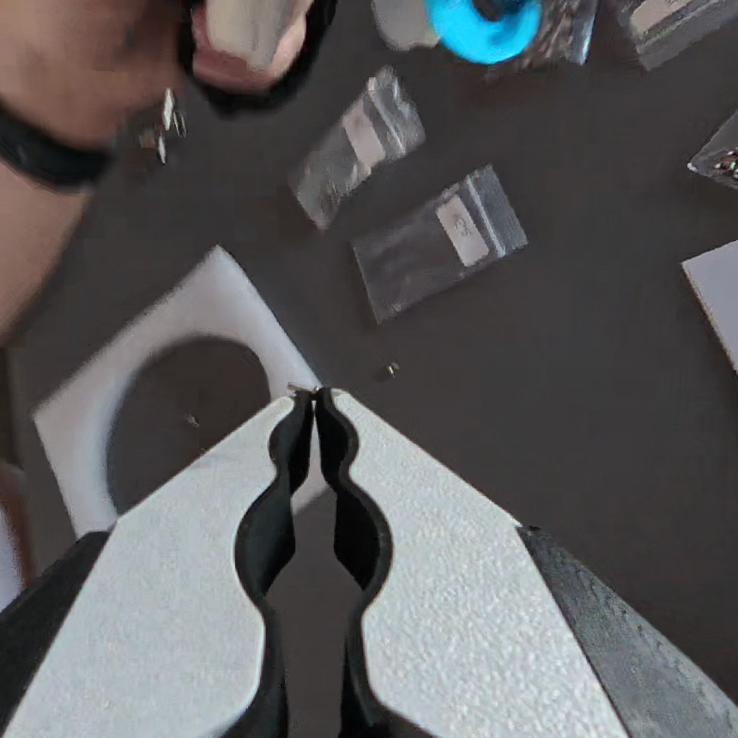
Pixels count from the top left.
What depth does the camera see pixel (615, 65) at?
0.278m
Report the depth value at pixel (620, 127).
0.267m
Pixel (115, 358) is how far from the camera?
0.311m
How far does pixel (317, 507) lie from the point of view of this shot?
0.247m
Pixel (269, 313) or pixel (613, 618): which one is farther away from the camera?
pixel (269, 313)
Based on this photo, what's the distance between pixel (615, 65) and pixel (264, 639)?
0.266m
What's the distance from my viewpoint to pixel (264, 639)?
0.075m
